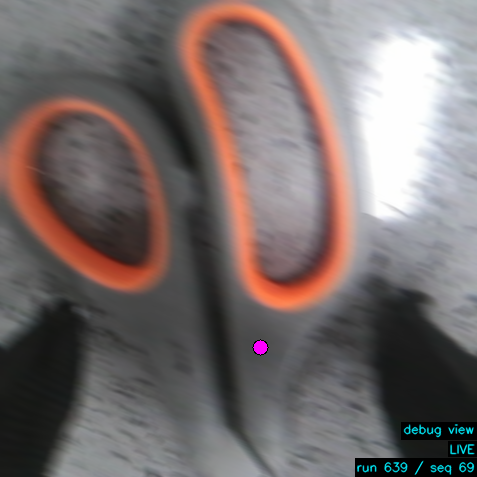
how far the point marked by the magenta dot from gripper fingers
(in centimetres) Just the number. 0.6
